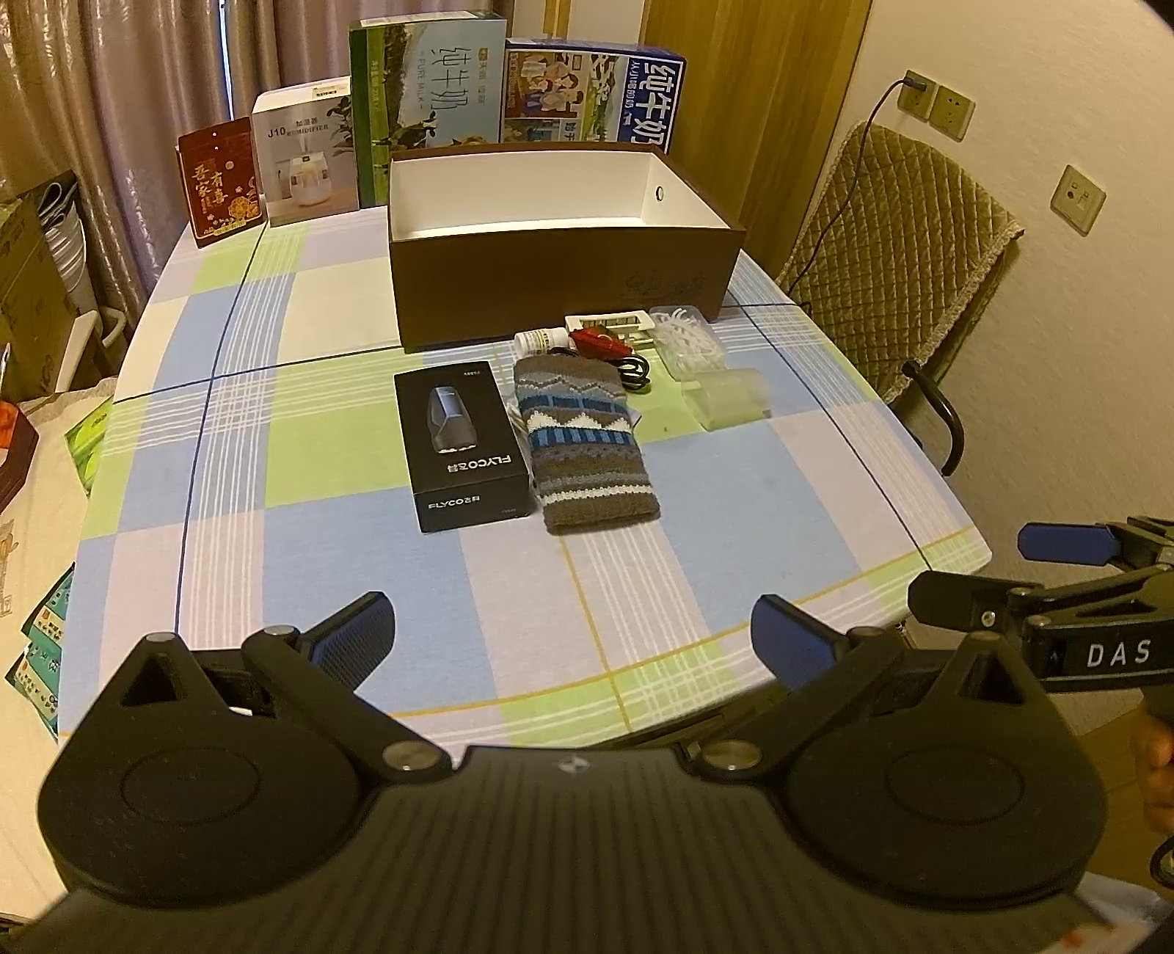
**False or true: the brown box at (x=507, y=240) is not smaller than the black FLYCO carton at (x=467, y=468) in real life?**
true

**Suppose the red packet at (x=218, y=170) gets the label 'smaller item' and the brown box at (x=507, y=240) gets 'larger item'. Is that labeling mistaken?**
no

